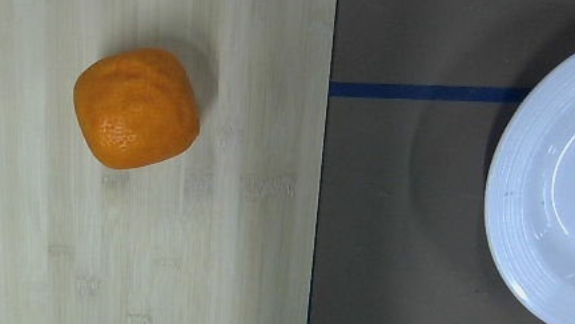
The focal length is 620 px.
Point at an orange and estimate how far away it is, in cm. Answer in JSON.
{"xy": [132, 96], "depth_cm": 34.8}
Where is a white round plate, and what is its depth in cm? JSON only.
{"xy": [562, 207], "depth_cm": 42.9}
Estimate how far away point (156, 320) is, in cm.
45.5
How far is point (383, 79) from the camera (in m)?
0.419
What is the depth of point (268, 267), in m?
0.444
